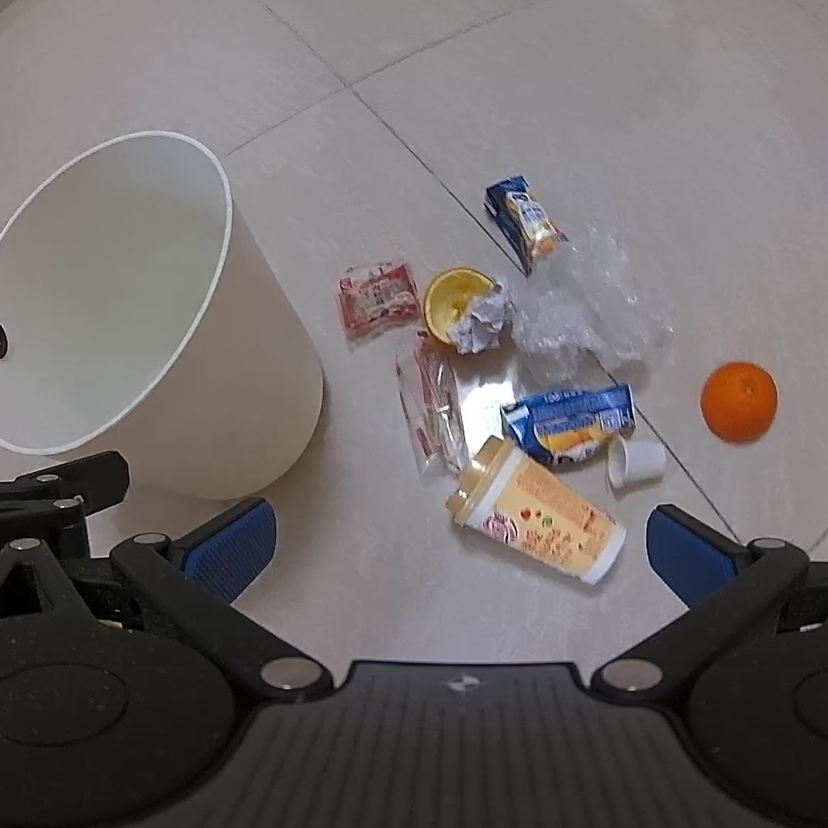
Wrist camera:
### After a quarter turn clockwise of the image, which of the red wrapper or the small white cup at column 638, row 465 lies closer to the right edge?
the red wrapper

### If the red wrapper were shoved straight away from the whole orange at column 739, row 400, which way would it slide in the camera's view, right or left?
left

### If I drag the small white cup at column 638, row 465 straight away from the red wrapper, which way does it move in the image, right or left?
right

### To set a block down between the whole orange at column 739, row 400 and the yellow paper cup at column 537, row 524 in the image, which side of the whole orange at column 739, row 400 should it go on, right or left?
left

